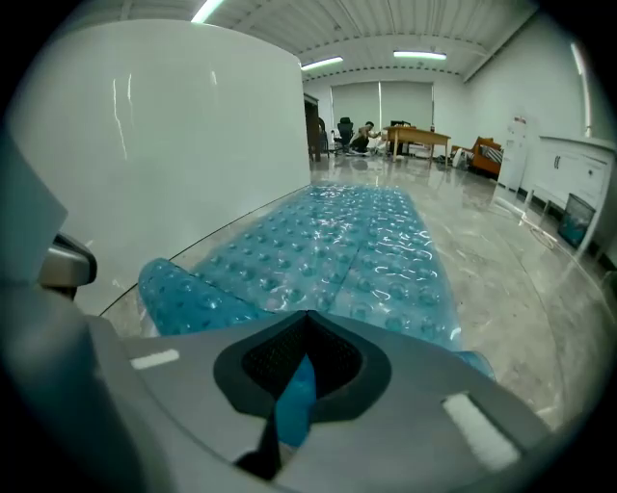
Input: What's the distance to point [434, 283] from the camera position? I need it in centimeters.
Output: 16.5
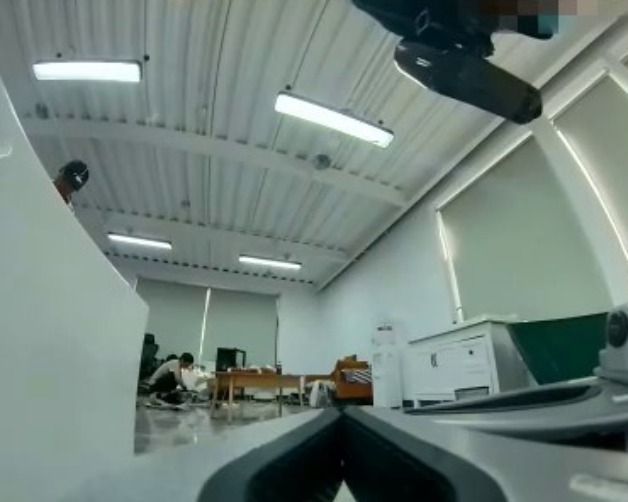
Input: What's the distance to point [224, 190] from the camera position? I need it in centimeters.
Output: 378.6
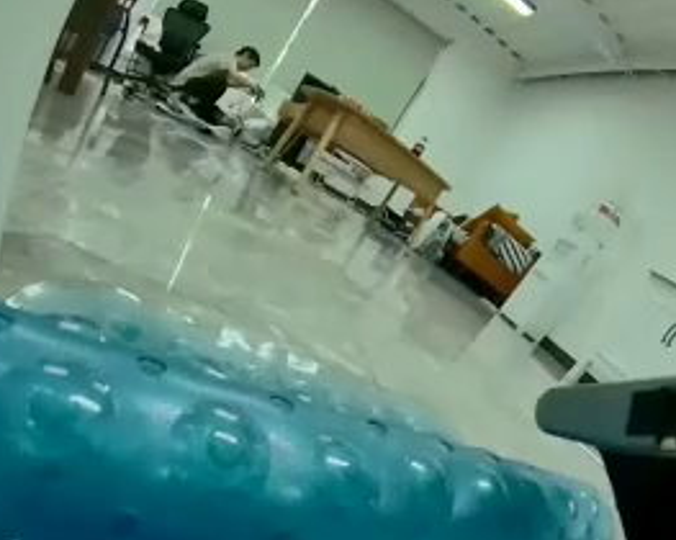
Input: What's the distance to point [669, 407] from the camera position? I need it in centimeters.
Output: 12.4
